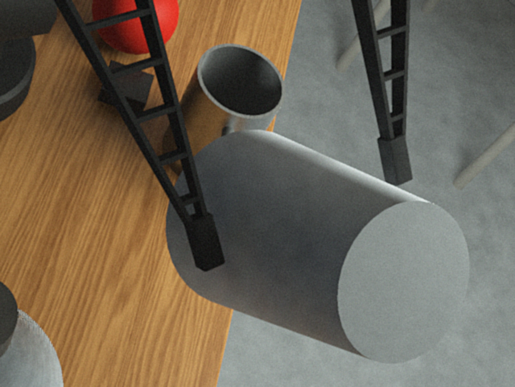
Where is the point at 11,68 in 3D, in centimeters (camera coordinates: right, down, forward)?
(-19.9, -10.1, 68.6)

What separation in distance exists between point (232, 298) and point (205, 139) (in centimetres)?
35.0

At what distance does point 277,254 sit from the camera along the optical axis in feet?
1.002

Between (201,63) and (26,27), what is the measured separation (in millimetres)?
135

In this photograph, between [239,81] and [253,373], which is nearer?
[239,81]

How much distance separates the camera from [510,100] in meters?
2.132

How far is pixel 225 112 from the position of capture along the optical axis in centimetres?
65.3

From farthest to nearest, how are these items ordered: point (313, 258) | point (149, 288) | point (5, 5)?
point (149, 288) > point (5, 5) > point (313, 258)

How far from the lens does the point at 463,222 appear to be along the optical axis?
6.084ft

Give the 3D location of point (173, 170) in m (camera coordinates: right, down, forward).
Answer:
(-0.073, -0.020, 0.734)

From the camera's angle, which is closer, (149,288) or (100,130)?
(149,288)

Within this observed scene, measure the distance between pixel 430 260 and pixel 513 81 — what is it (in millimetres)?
1997

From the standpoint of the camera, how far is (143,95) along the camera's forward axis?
74.2 centimetres

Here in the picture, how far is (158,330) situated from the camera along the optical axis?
2.142 ft

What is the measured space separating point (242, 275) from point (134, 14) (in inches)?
4.21

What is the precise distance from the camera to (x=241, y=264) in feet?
1.065

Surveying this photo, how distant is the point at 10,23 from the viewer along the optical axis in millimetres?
614
